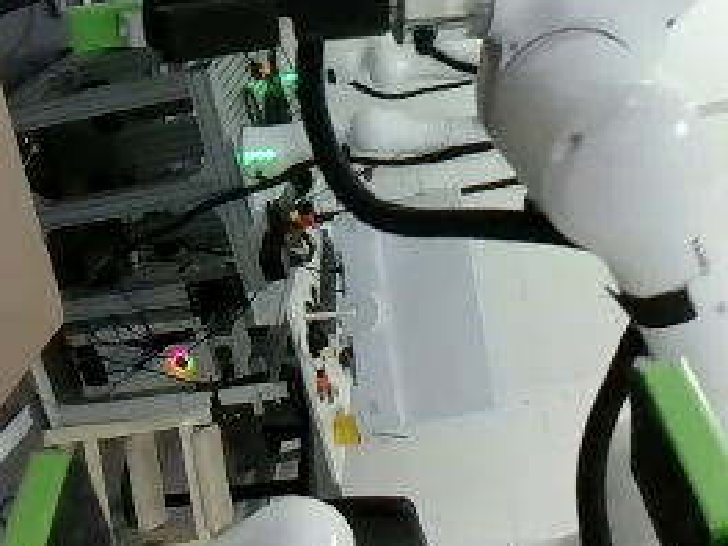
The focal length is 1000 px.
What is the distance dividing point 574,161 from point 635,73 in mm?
68

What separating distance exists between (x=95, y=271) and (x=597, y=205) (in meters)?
2.43

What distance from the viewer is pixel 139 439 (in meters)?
2.97

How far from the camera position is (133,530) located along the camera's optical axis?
2.98 metres

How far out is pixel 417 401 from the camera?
2.31 metres

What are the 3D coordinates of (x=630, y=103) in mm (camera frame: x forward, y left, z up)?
(496, -137, 85)

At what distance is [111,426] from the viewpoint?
2.76 m

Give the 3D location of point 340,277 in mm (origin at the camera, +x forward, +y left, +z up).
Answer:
(2547, 59, -12)

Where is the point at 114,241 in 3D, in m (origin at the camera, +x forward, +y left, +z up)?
(2.784, 0.706, 0.082)

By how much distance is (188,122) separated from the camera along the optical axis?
2677 mm

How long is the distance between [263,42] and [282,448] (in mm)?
2633

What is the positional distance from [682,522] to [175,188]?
7.898 feet

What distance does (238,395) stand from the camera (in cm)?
268.4

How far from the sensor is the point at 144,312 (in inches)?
109.68

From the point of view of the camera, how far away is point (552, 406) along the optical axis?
4525mm

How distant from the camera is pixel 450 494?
4.12 meters
